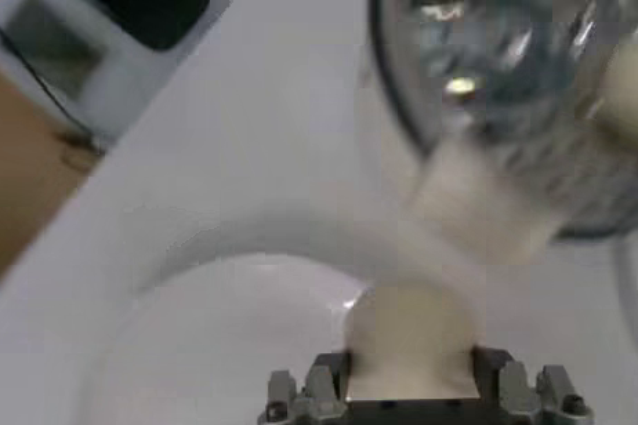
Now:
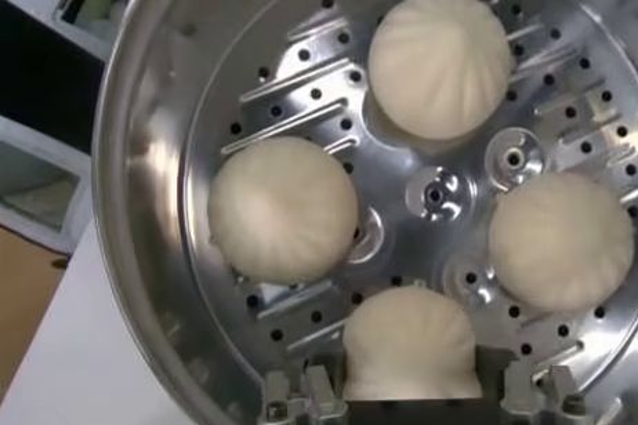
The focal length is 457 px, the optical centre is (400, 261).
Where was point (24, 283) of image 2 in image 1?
[5, 156]
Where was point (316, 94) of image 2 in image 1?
out of view
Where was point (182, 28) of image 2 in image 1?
out of view
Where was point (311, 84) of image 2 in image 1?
out of view
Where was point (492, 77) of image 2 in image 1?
out of view
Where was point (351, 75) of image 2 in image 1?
out of view
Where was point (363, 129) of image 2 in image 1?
out of view
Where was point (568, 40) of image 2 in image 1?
out of view
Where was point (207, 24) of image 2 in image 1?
out of view
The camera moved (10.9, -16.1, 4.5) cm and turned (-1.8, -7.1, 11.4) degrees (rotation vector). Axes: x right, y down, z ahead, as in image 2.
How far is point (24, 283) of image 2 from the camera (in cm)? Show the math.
Same point in image 1: (5, 156)
Lens distortion: too large to triangulate
Depth by eye ≈ 111.0 cm
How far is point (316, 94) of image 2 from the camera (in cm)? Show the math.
Same point in image 1: out of view, so can't triangulate
Depth by eye ≈ 26.0 cm
